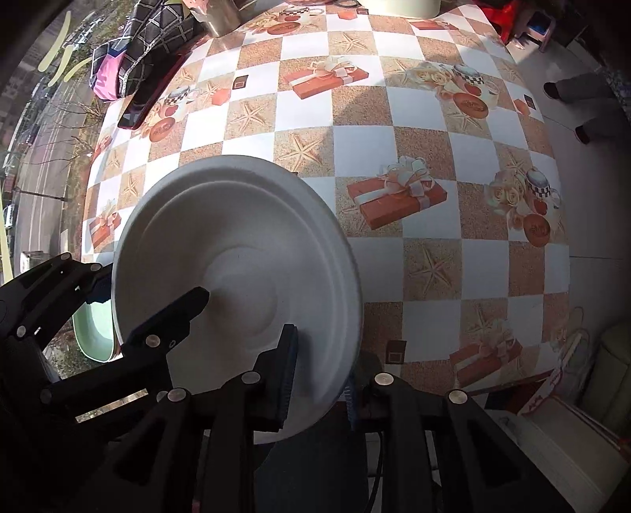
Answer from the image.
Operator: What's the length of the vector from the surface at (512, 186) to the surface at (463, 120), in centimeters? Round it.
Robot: 10
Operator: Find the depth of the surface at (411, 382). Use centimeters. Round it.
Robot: 22
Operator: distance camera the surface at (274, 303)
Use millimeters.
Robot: 122
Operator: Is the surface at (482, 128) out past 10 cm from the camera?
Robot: Yes.
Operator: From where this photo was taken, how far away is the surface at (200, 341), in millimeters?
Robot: 128
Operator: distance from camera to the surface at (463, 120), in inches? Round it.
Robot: 8
